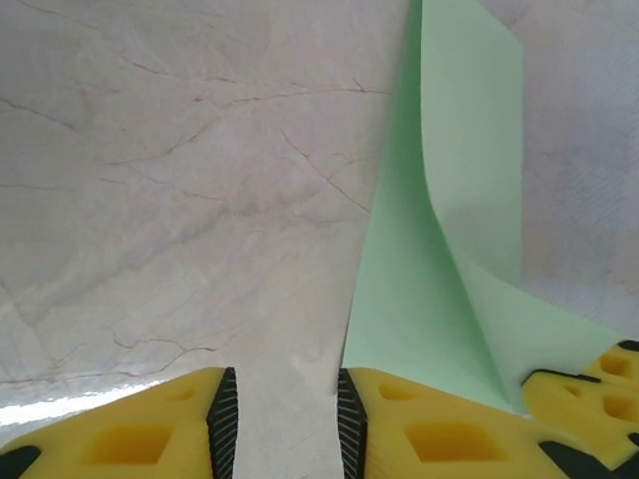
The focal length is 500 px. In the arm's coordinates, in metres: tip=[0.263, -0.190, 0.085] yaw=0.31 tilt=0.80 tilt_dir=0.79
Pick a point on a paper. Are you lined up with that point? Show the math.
Paper: pixel (417, 328)
Where the gripper would land if lowered vertically: (124, 307)
Error right in the image ≈ 0.148 m
Error up in the image ≈ -0.043 m
Image right, in the arm's axes = (cos(yaw), sin(yaw)) = (cos(0.31), sin(0.31)) = (0.952, 0.305)
Image up, in the arm's axes = (-sin(yaw), cos(yaw)) = (-0.305, 0.952)
Move = error right · image right + error up · image up = 0.148 · (0.952, 0.305) + (-0.043) · (-0.305, 0.952) = (0.154, 0.004) m
Goal = tip + move = (0.263, -0.190) + (0.154, 0.004) = (0.417, -0.186) m
Distance to move = √(0.154² + 0.004²) = 0.154 m
Lined up (within 0.02 m)? 0.154 ≥ 0.02, so no
